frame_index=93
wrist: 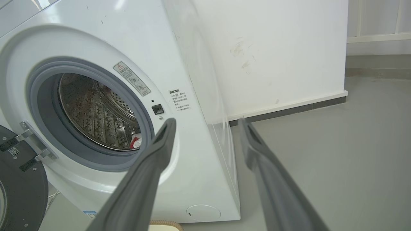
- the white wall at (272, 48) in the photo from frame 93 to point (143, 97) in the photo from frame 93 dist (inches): 29.8
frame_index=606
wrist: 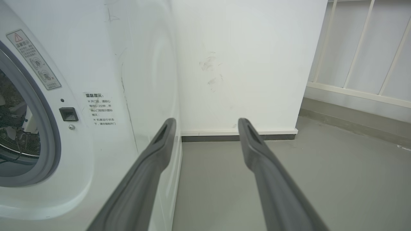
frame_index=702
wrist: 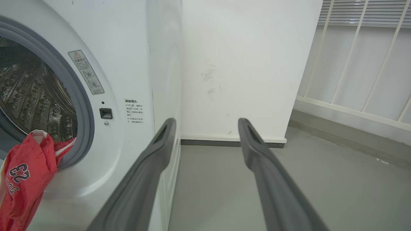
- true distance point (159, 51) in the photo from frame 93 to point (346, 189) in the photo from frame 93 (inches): 28.6
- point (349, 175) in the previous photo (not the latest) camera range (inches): 28.7
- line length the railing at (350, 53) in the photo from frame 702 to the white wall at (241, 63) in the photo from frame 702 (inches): 40.1
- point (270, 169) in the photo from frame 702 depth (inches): 2.8
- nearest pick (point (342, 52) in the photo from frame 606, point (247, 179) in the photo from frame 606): point (247, 179) in the photo from frame 606
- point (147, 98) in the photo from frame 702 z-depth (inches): 11.3
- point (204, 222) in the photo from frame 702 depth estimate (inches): 23.6
